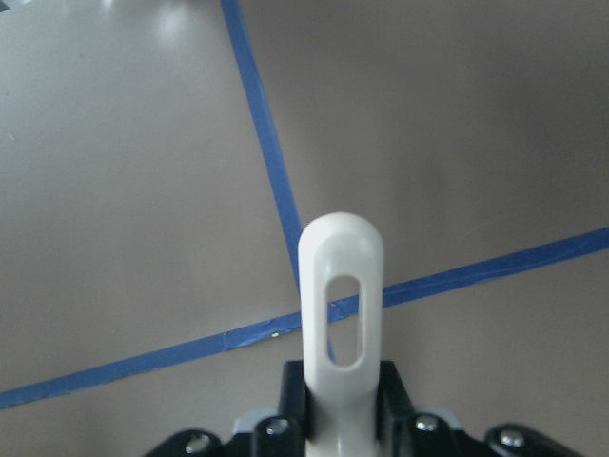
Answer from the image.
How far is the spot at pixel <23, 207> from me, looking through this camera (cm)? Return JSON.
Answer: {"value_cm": 26.7}
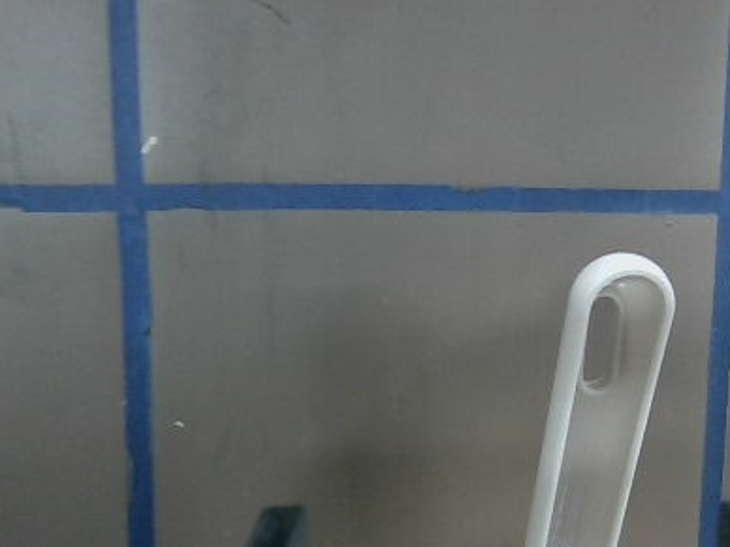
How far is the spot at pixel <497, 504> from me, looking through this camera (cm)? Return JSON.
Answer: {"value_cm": 35.9}
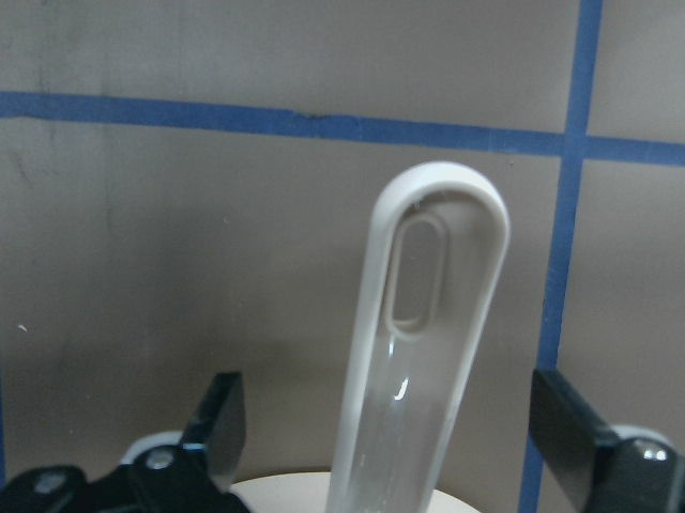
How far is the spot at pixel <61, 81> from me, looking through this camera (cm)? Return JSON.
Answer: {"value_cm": 18.7}
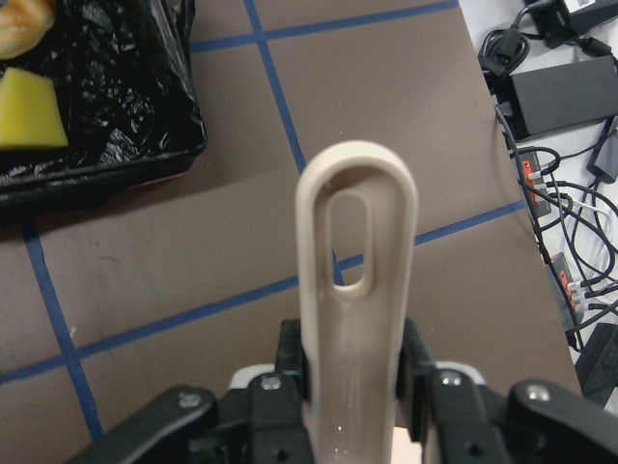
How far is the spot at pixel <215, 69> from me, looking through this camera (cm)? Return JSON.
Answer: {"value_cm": 42.1}
